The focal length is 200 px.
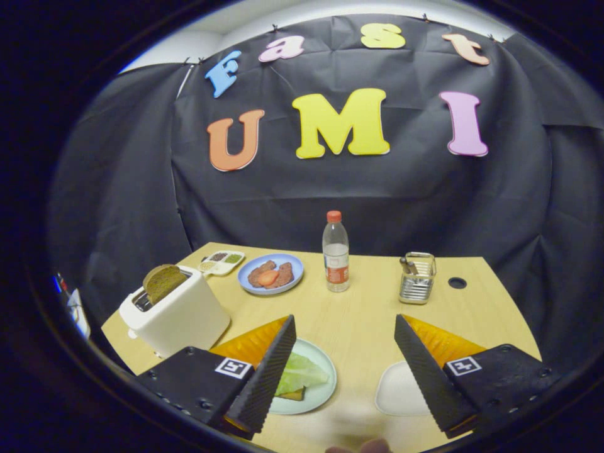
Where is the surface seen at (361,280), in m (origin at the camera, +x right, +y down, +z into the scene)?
(0.166, 0.181, 0.547)

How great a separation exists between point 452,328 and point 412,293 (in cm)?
14.5

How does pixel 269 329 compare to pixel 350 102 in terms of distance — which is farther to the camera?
pixel 350 102

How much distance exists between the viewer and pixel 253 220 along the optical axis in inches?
35.91

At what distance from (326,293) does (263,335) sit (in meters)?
0.43

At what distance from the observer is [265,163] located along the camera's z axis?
810 millimetres

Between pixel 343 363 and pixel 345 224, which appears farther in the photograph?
pixel 345 224

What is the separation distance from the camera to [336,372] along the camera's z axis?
26.1 cm

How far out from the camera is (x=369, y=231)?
0.75m

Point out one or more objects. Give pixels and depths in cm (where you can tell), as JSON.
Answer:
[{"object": "toaster", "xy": [174, 315]}, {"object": "tabletop", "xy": [353, 315], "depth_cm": 41.1}, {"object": "bread slice", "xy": [164, 282]}, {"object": "plate", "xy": [323, 390]}]

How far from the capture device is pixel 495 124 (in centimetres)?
38.5

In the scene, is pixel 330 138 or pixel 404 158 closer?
pixel 404 158

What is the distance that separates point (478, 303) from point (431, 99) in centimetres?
79.6

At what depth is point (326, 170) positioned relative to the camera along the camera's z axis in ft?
2.42

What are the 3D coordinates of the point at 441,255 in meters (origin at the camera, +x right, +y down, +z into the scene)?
(0.563, 0.140, 0.681)

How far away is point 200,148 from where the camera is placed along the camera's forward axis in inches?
34.57

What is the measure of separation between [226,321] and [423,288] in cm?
46.8

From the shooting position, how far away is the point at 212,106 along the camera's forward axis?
0.79m
